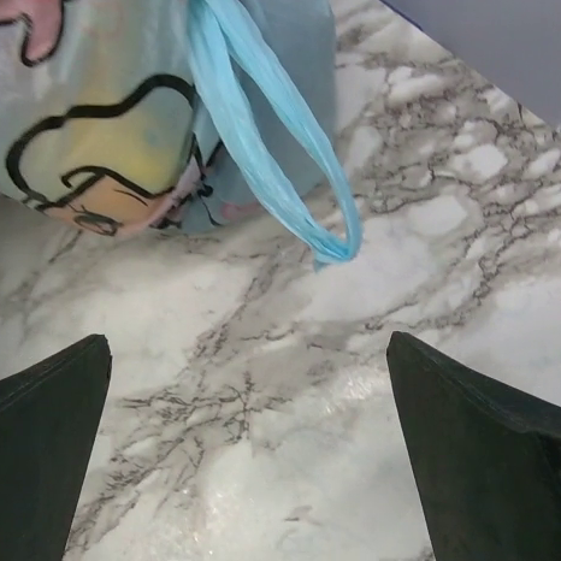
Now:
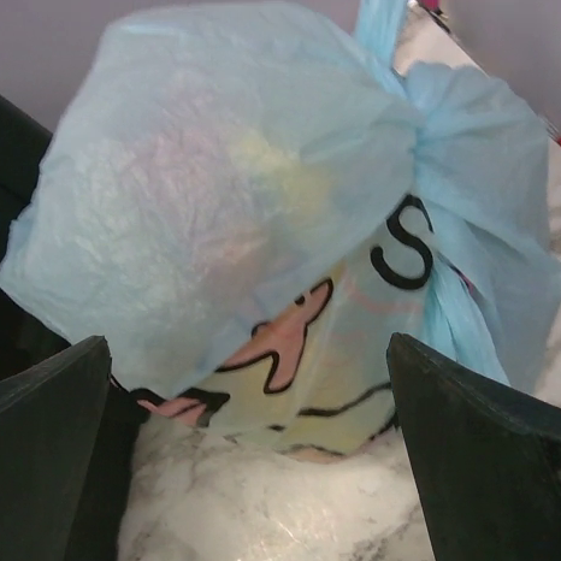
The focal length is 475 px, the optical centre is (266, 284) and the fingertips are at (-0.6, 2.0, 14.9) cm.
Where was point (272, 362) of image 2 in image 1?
[25, 26]
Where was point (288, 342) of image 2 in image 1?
[40, 8]
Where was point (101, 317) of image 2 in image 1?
out of view
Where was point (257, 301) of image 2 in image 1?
out of view
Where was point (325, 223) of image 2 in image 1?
out of view
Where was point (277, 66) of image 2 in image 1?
out of view
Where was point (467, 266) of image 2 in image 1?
out of view
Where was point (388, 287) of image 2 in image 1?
out of view
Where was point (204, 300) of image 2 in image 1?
out of view
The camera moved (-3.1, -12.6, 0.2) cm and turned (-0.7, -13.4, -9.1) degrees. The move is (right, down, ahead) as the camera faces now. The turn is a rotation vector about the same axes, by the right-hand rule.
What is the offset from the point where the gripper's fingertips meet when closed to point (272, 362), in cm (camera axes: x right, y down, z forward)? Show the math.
Match in image 1: (25, 26)
Lens distortion: small
With the camera's turn undone = (25, 26) rotated by (0.7, 13.4, 9.1) degrees = (190, 14)
Disparity in y = 14 − 362 = -348 px
Pixels from centre = 14 − 284 = -270 px
Depth = (focal length × move down − pixels from centre × move ahead) ÷ disparity = (475 × (-12.6) − (-270) × 0.2) ÷ (-348) = (-5985 − (-54)) ÷ (-348) = -5931 ÷ (-348) = 17.0 cm
Right of the camera = (x − centre x) × depth ÷ focal length = (272 − 266) × 17.0 ÷ 475 = 0.2 cm
Down from the camera = (y − centre y) × depth ÷ focal length = (362 − 284) × 17.0 ÷ 475 = 2.8 cm
From the fingertips = (right, down, depth) − fingertips = (0.2, 2.8, 17.0) − (-0.6, 2.0, 14.9) = (0.8, 0.8, 2.1) cm
Between the fingers? no
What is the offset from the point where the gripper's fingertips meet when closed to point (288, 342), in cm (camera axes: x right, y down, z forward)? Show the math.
Match in image 1: (40, 8)
Lens distortion: small
With the camera's turn undone = (40, 8) rotated by (0.7, 13.4, 9.1) degrees = (206, -3)
Disparity in y = -3 − 342 = -345 px
Pixels from centre = -3 − 284 = -287 px
Depth = (focal length × move down − pixels from centre × move ahead) ÷ disparity = (475 × (-12.6) − (-287) × 0.2) ÷ (-345) = (-5985 − (-57.4)) ÷ (-345) = -5927.6 ÷ (-345) = 17.2 cm
Right of the camera = (x − centre x) × depth ÷ focal length = (288 − 266) × 17.2 ÷ 475 = 0.8 cm
Down from the camera = (y − centre y) × depth ÷ focal length = (342 − 284) × 17.2 ÷ 475 = 2.1 cm
From the fingertips = (right, down, depth) − fingertips = (0.8, 2.1, 17.2) − (-0.6, 2.0, 14.9) = (1.4, 0.1, 2.3) cm
Between the fingers? no
